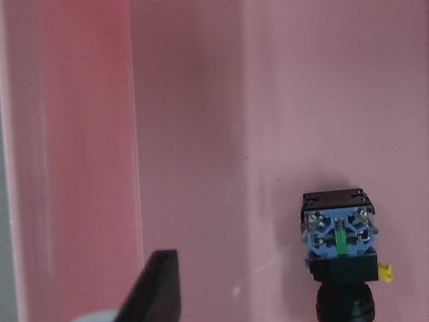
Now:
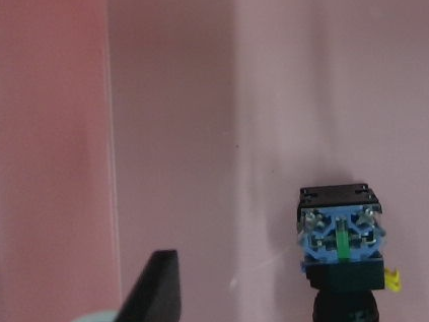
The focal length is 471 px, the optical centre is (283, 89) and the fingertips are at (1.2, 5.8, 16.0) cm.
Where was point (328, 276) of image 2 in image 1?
[328, 270]
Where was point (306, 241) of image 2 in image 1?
[309, 240]
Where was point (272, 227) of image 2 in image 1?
[279, 228]
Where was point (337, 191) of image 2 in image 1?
[335, 195]
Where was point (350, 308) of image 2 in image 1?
[348, 297]
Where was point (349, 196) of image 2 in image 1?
[346, 200]
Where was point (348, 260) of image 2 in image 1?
[346, 255]
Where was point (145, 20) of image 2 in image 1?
[164, 49]
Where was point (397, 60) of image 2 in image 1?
[385, 78]
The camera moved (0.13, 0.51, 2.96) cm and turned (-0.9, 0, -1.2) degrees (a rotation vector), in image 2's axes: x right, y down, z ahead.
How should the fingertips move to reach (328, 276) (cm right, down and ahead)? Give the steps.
Match in image 1: (328, 270)
Lens distortion: small
Corrected for the turn = (328, 270) rotated by (0.9, 0, 1.2) degrees = (324, 262)
Disparity in y = 262 - 276 = -14 px
Pixels from centre = 262 - 89 = 173 px
Depth = (focal length * move down - pixels from centre * move ahead) / disparity = (471 * 0.51 - 173 * 2.96) / (-14) = (240.21 - 512.08) / (-14) = -271.87 / (-14) = 19.4 cm
Right of the camera = (x - centre x) * depth / focal length = (328 - 283) * 19.4 / 471 = 1.9 cm
Down from the camera = (y - centre y) * depth / focal length = (276 - 89) * 19.4 / 471 = 7.7 cm
Offset = (right, down, depth) - fingertips = (1.9, 7.7, 19.4) - (1.2, 5.8, 16.0) = (0.7, 1.9, 3.4) cm
Between the fingers? no
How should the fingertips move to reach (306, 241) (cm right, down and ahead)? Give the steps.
Match in image 1: (309, 240)
Lens distortion: small
Corrected for the turn = (309, 240) rotated by (0.9, 0, 1.2) degrees = (306, 232)
Disparity in y = 232 - 241 = -9 px, too small to triangulate
Depth: about 19.1 cm
Right of the camera = (x - centre x) * depth / focal length = (306 - 283) * 19.1 / 471 = 0.9 cm
Down from the camera = (y - centre y) * depth / focal length = (241 - 89) * 19.1 / 471 = 6.2 cm
Offset = (right, down, depth) - fingertips = (0.9, 6.2, 19.1) - (1.2, 5.8, 16.0) = (-0.3, 0.4, 3.1) cm
Between the fingers? no
